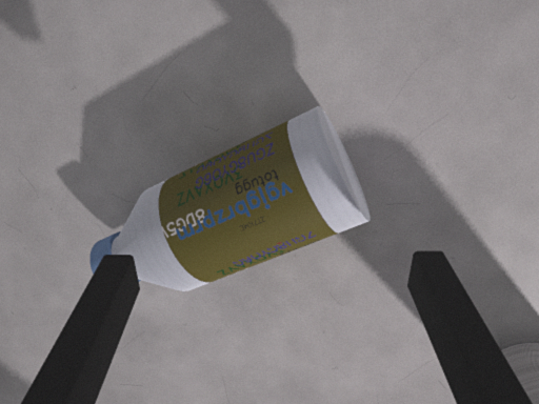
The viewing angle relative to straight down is 25°.
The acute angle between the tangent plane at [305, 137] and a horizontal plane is 51°.
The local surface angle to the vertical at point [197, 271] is 64°.
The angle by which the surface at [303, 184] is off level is 13°.
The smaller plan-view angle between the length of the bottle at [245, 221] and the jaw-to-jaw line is 27°.
